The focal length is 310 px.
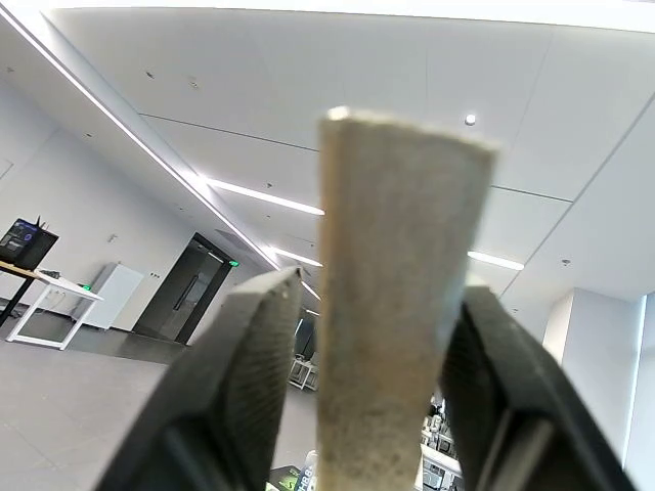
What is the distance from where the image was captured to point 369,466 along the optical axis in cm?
8.1

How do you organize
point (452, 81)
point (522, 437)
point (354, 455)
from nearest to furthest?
point (522, 437)
point (354, 455)
point (452, 81)

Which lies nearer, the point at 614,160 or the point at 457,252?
the point at 457,252

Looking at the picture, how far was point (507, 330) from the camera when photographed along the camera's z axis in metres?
0.061

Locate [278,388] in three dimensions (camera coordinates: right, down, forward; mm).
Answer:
(-14, 30, 75)

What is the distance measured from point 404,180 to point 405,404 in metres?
0.050

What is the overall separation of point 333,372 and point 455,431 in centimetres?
3.0

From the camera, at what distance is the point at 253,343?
0.064 meters

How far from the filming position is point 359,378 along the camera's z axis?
7.0 centimetres

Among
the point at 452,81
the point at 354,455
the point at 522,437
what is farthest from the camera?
the point at 452,81

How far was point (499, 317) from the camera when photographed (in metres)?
0.064

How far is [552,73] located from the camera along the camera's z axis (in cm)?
139.8

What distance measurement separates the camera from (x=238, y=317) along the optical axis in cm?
6.6

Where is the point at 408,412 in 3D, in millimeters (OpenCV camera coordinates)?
(16, 35, 72)

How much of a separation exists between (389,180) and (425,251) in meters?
0.016

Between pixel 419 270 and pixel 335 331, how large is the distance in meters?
0.022

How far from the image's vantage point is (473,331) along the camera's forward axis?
0.062 m

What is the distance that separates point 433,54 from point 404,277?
6.023 feet

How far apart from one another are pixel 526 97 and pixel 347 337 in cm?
191.3

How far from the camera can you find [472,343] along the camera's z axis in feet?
0.200

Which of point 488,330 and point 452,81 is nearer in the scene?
point 488,330

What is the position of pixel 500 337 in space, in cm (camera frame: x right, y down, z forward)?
(3.1, 1.5, 6.0)
